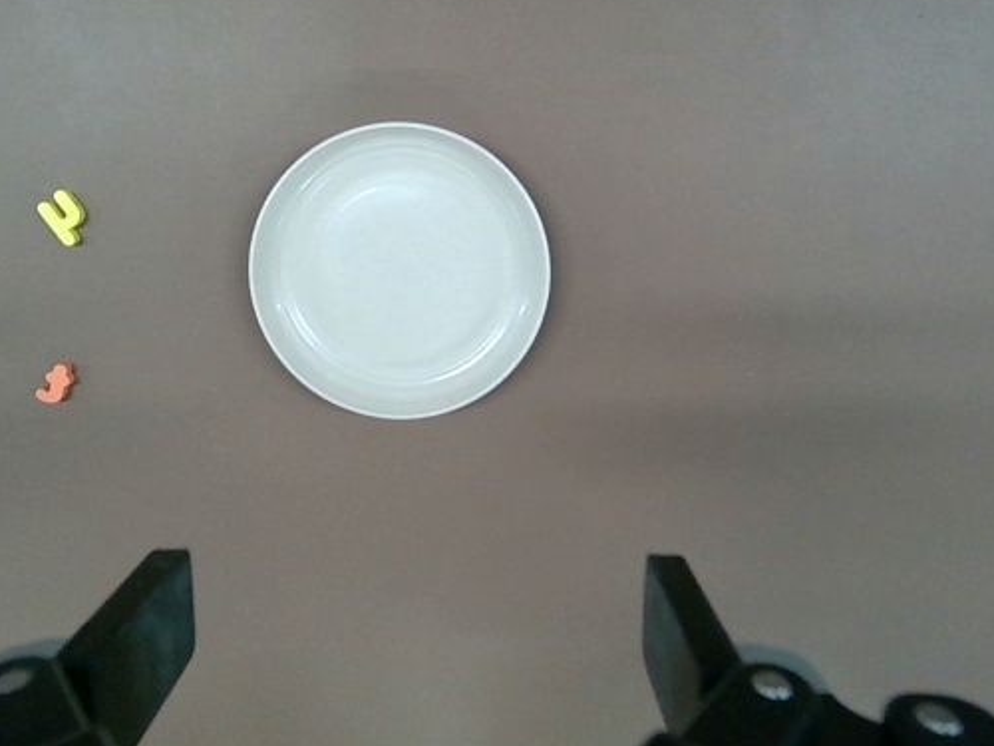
- Check whether the beige plate measures more than 14cm from side to side. (Y/N)
= Y.
